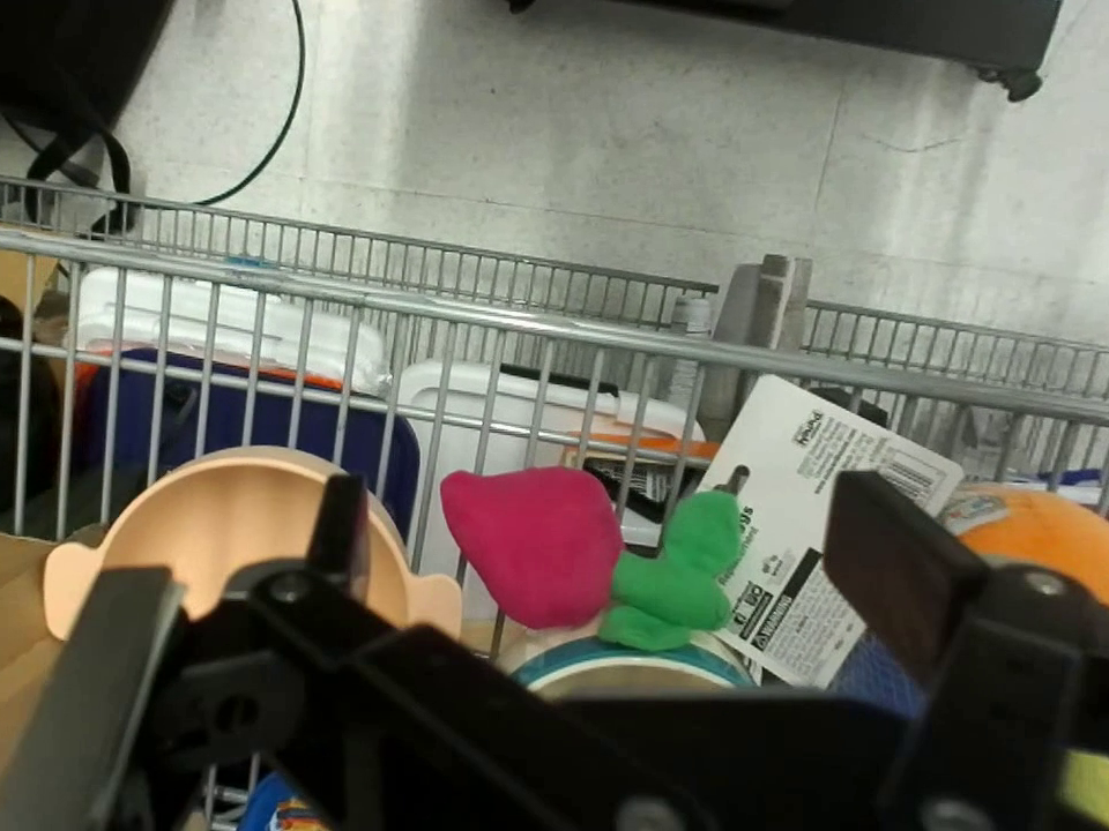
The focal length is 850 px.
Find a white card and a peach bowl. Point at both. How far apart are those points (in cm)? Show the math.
White card: pixel (798, 554), depth ≈ 32.0 cm
Peach bowl: pixel (209, 521), depth ≈ 34.8 cm
Offset across the image ≈ 23.0 cm
Depth offset = 34.8 − 32.0 = 2.8 cm
Distance = √(offset across the image² + depth offset²) = √(23.0² + 2.8²) = 23.2 cm
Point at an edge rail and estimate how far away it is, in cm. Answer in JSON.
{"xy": [452, 308], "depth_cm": 34.1}
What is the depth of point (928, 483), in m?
0.300
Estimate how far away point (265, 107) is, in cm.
102.2
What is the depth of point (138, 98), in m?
1.034
